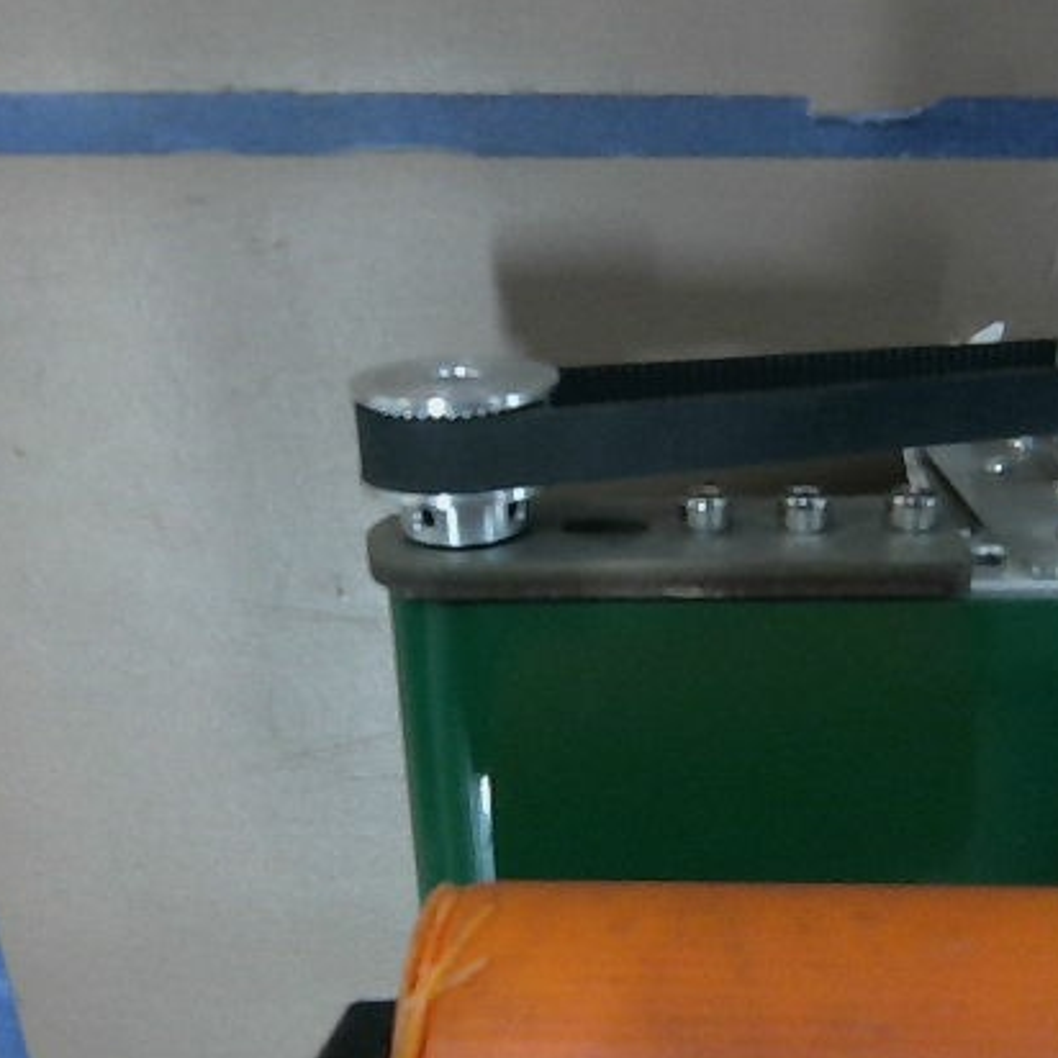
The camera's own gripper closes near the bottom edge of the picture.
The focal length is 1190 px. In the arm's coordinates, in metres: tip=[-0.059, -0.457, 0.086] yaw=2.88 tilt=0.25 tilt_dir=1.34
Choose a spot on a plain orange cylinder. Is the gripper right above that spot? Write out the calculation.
Plain orange cylinder: at (627, 1043)
Going straight down, the gripper lands at: (741, 1019)
Offset right in the image ~ -0.015 m
Offset up in the image ~ 0.015 m, ignoring height (the point only appears below the landing spot because of the viewpoint)
Image right, in the arm's axes = (cos(yaw), sin(yaw)) = (cos(2.88), sin(2.88)) = (-0.966, 0.259)
Image up, in the arm's axes = (-sin(yaw), cos(yaw)) = (-0.259, -0.966)
Move = offset right * image right + offset up * image up = -0.015 * (-0.966, 0.259) + 0.015 * (-0.259, -0.966) = (0.011, -0.018) m
New position = tip + move = (-0.059, -0.457) + (0.011, -0.018) = (-0.048, -0.475) m
Distance to move = sqrt(0.011**2 + (-0.018)**2) = 0.021 m
Lined up (within 0.02 m)? 0.021 >= 0.02, so no
